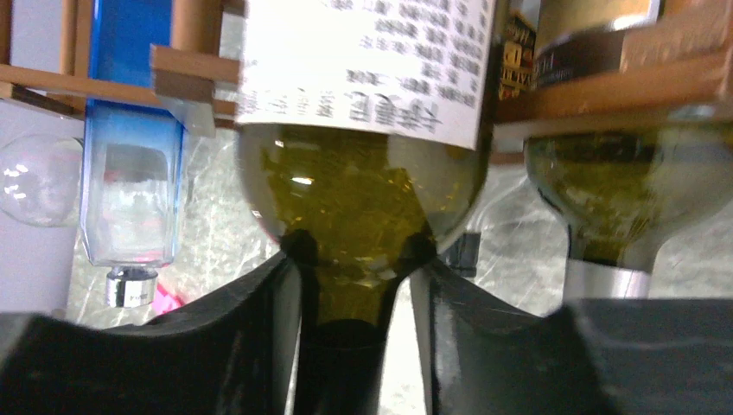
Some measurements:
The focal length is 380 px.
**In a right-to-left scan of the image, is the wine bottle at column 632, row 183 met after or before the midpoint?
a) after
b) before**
b

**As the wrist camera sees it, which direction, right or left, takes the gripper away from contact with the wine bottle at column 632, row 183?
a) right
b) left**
b

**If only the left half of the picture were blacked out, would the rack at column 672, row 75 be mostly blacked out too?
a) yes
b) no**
b

